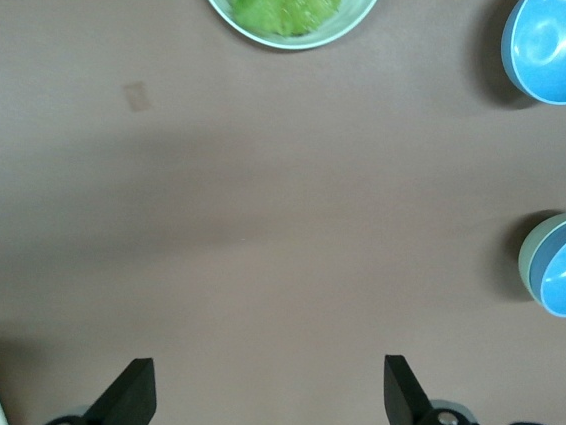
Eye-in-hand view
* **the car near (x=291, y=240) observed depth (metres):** not visible
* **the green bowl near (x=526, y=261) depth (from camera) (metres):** 0.471
